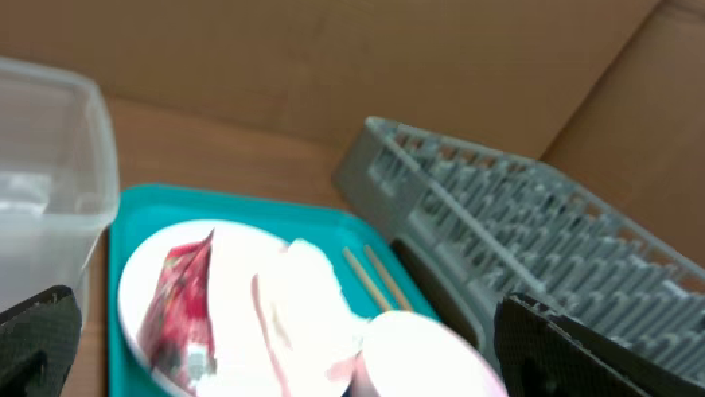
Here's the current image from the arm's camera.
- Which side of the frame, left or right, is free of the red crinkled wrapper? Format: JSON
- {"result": "right"}
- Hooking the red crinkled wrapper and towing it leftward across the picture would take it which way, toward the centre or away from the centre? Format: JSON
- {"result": "away from the centre"}
